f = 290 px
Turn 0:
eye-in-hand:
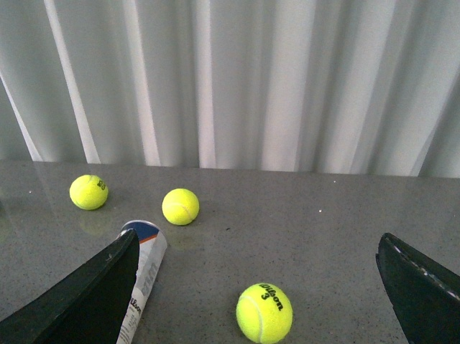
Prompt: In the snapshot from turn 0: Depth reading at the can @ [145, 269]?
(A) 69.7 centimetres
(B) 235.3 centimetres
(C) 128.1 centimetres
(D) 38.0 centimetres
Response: D

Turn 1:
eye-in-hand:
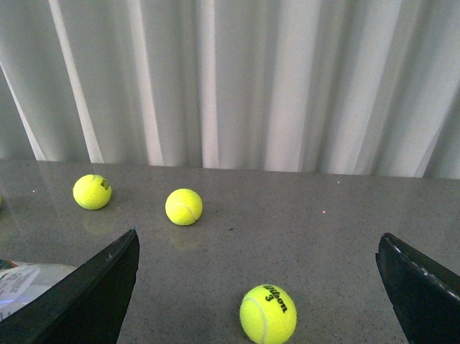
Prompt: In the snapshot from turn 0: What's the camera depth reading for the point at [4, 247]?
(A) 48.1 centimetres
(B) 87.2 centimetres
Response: A

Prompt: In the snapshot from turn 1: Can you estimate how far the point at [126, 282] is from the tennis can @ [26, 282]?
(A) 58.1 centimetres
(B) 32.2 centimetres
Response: B

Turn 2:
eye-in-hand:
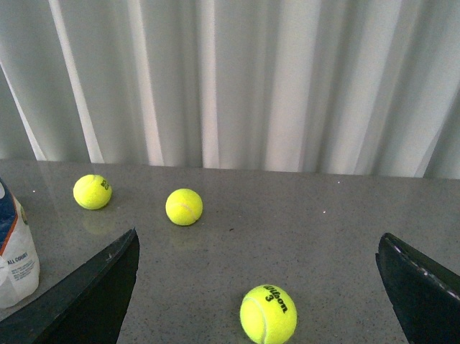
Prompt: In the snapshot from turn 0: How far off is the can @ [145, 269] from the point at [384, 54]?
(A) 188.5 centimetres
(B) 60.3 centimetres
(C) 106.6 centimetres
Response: B

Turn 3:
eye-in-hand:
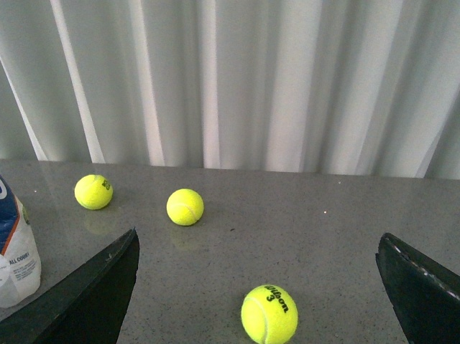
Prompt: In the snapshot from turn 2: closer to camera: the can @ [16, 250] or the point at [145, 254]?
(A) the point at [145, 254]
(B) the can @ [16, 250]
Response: B

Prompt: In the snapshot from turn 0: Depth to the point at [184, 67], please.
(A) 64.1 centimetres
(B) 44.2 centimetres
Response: A

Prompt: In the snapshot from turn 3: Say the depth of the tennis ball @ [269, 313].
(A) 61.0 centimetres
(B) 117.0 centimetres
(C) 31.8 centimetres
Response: C

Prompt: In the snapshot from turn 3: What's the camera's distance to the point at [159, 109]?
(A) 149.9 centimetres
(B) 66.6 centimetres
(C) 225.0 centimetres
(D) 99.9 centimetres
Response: B

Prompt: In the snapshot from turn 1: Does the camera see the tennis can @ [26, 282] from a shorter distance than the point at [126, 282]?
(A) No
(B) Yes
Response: A

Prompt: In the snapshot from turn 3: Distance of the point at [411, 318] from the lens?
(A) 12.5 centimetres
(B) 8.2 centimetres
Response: B

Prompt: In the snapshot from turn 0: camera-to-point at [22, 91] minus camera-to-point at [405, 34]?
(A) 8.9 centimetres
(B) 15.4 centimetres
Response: A

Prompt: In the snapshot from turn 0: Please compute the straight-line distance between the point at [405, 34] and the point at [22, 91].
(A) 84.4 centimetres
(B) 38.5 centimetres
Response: A

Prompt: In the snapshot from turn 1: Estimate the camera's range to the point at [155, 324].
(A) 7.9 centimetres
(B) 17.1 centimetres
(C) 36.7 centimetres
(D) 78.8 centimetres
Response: C

